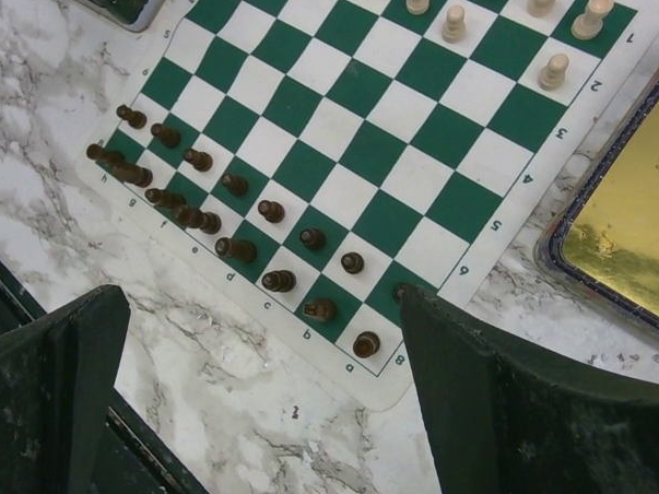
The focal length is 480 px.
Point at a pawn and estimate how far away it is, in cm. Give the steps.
Pixel: (553, 70)
Endpoints: (542, 87), (568, 57)
Size in pixels = √((568 − 542)² + (87 − 57)²) = 40 px
Real size ≈ 2.4 cm
Depth = focal length × real size / size in pixels = 480 × 2.4 / 40 = 28.8 cm
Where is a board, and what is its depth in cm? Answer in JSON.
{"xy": [396, 130], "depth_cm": 34.2}
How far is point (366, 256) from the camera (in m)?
0.340
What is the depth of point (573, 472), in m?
0.062
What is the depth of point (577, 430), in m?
0.060
